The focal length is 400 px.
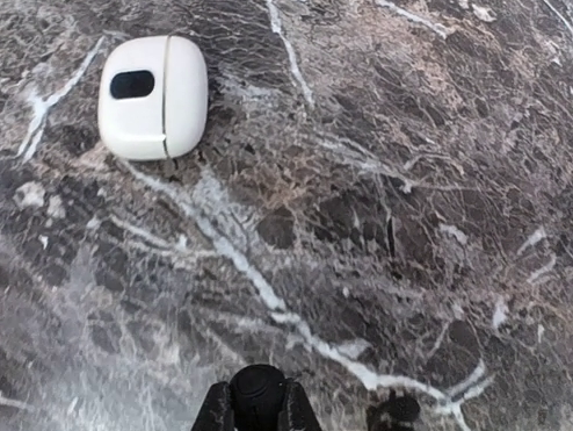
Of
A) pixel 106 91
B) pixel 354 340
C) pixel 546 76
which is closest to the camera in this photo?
pixel 106 91

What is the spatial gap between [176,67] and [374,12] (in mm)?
107

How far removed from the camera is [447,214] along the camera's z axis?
0.565 ft

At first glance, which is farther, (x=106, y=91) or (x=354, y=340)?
(x=354, y=340)

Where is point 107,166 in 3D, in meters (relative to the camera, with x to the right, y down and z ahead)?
(-0.077, -0.021, 0.158)

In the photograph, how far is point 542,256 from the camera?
0.577 ft

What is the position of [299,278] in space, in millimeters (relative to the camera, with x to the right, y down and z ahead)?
(6, 25, 161)

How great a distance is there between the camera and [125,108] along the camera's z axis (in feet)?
0.456

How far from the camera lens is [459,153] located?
177 mm

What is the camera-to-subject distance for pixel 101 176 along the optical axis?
157 mm

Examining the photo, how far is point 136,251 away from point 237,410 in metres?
0.091

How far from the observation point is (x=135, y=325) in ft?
0.495

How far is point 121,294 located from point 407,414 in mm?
131

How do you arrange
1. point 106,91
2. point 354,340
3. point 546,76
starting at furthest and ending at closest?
1. point 546,76
2. point 354,340
3. point 106,91

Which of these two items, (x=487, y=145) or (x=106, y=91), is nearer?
(x=106, y=91)

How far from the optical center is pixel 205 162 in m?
0.163

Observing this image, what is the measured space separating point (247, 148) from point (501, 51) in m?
0.154

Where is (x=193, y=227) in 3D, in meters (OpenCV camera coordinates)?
(-0.038, 0.005, 0.159)

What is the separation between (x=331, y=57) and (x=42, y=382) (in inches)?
7.84

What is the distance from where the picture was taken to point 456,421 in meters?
0.160

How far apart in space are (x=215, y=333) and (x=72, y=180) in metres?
0.090

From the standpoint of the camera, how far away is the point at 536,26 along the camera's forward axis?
0.646 ft

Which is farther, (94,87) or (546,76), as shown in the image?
(546,76)
